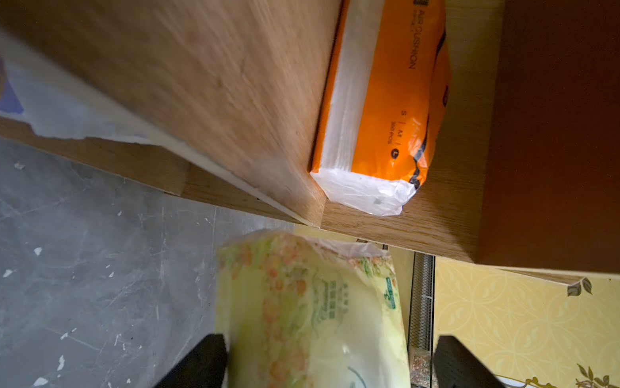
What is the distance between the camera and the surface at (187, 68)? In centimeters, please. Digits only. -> 6.3
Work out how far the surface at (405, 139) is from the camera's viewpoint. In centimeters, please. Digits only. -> 16.2
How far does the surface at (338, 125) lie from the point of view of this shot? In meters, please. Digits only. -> 0.171
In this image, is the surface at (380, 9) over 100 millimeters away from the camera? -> yes
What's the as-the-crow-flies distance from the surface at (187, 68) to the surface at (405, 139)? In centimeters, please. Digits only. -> 13.2
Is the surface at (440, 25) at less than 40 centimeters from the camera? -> yes
